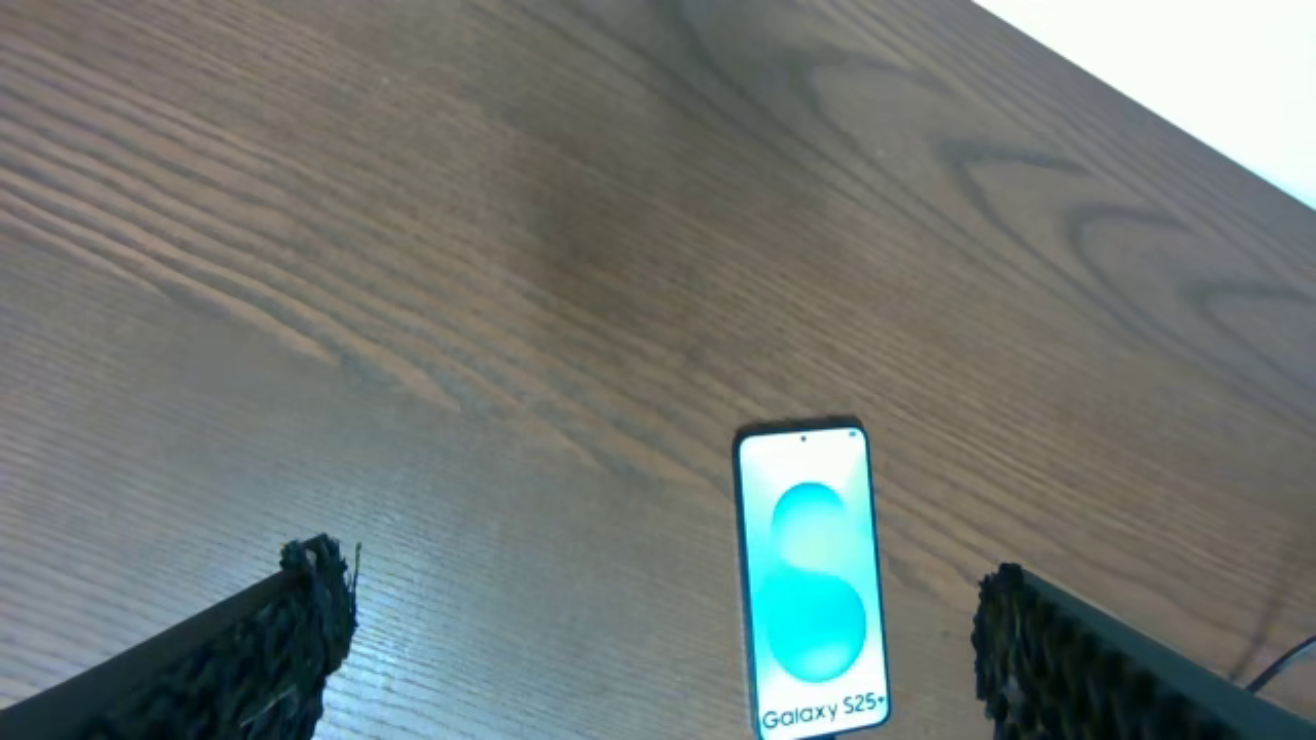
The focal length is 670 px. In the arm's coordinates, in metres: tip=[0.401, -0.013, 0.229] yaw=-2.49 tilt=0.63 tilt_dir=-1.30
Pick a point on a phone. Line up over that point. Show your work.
Phone: pixel (807, 502)
Where the gripper would land: (528, 498)
Offset right in the picture ≈ 0.143 m
Offset up in the picture ≈ -0.002 m
Picture right, in the arm's axes = (cos(yaw), sin(yaw)) = (cos(-2.49), sin(-2.49)) = (-0.795, -0.606)
Picture up, in the arm's axes = (-sin(yaw), cos(yaw)) = (0.606, -0.795)
Move = offset right × picture right + offset up × picture up = 0.143 × (-0.795, -0.606) + (-0.002) × (0.606, -0.795) = (-0.115, -0.085) m
Target = tip + move = (0.401, -0.013) + (-0.115, -0.085) = (0.286, -0.098) m
Distance to move = √((-0.115)² + (-0.085)²) = 0.143 m
Lined up before moving (within 0.02 m)? 0.143 ≥ 0.02, so no
